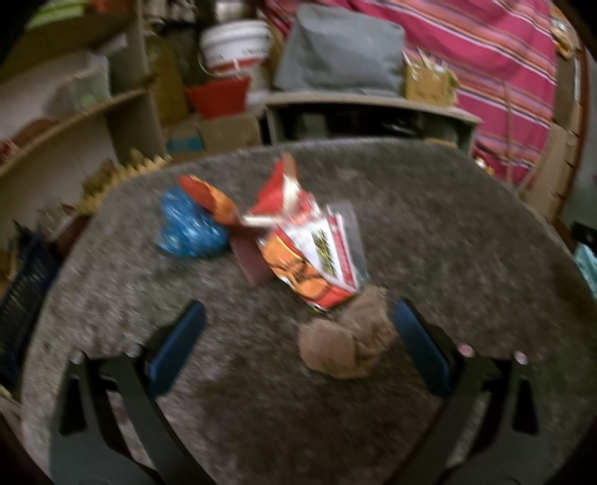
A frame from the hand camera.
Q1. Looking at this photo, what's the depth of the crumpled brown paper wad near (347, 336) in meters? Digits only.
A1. 0.117

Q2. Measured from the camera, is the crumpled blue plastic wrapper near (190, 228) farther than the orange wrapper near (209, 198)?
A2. Yep

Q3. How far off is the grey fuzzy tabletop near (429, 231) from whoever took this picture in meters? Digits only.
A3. 0.211

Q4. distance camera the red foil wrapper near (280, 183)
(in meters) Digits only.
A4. 0.191

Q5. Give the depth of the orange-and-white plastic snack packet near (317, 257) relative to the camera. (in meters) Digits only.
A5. 0.153

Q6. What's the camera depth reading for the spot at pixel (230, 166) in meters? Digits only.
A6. 0.337

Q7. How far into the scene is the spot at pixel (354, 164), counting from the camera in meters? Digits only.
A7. 0.328

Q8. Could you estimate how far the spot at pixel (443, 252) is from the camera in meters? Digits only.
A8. 0.188

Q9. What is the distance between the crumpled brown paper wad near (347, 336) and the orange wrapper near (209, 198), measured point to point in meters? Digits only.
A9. 0.123

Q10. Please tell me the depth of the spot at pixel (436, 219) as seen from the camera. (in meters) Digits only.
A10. 0.223

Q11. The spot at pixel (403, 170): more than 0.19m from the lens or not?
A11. Yep

